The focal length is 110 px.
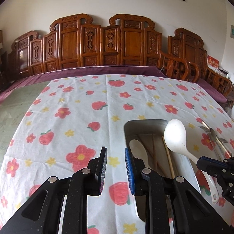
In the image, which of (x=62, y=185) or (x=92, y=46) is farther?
(x=92, y=46)

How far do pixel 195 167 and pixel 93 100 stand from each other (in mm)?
390

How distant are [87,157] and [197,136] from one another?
1.089 ft

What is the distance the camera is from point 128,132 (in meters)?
0.255

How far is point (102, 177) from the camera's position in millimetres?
78

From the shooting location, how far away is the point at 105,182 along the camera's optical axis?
0.189m

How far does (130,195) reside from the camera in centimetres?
16.9

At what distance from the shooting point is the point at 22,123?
0.959 feet

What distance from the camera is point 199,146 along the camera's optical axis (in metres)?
0.253

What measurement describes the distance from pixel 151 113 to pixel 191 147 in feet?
0.555

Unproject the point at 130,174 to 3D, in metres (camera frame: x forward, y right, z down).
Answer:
(0.077, 0.010, 0.044)

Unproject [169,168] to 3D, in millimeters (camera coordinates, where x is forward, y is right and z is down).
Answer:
(209, 119, 114)

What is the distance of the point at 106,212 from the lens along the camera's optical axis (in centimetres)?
14.3

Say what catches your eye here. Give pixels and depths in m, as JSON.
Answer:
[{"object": "flowered cloth", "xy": [73, 115], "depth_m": 0.332}]

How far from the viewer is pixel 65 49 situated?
986 mm

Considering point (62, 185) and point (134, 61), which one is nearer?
point (62, 185)

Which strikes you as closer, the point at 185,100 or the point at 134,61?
the point at 185,100

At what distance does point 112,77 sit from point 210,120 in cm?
52.7
